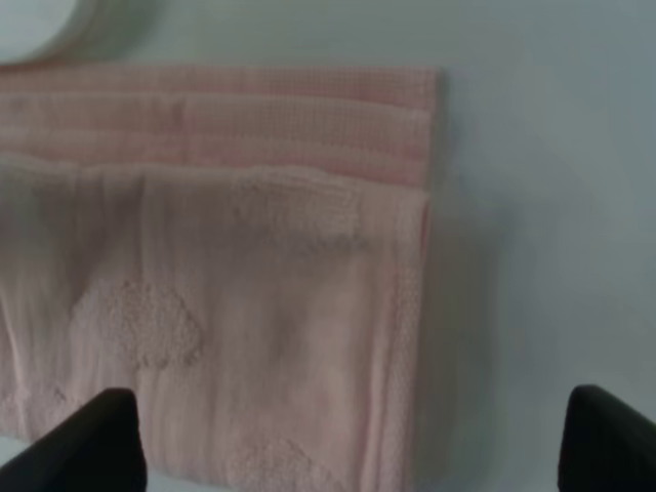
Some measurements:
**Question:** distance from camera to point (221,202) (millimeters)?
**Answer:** 187 mm

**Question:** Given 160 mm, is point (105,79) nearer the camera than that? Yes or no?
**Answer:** No

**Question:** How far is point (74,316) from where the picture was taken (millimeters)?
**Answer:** 212 mm

